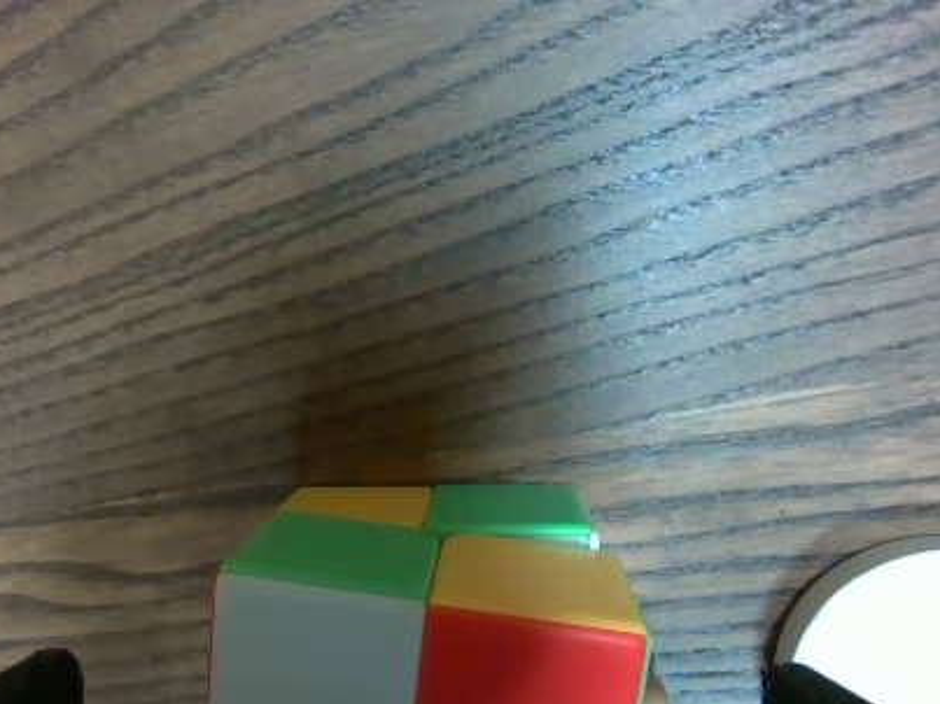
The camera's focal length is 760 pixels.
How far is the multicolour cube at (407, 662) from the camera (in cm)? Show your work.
Physical size ≈ 5.1 cm
Edges: (211, 662), (647, 662)
Apparent size = 647 - 211 = 436 px
Depth = focal length × physical size / apparent size = 760 × 5.1 / 436 = 8.9 cm
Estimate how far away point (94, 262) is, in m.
0.132
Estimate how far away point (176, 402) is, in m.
0.135
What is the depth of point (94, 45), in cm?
12.6
